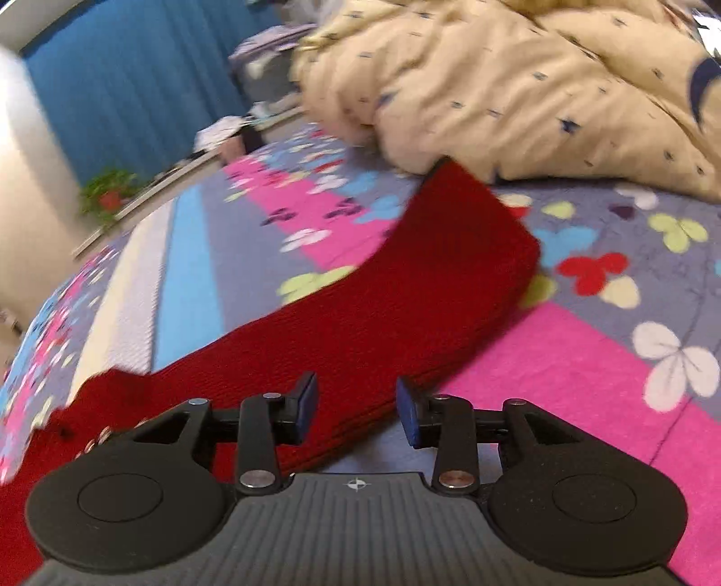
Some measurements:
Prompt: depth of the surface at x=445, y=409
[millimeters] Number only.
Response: 90

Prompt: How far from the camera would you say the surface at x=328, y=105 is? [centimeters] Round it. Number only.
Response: 47

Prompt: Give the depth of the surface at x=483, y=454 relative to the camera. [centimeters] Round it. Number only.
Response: 14

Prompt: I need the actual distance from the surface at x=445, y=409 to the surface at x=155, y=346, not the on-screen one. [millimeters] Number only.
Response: 376

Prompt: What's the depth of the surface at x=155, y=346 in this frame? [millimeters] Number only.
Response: 353

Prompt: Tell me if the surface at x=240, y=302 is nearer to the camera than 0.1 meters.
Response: No

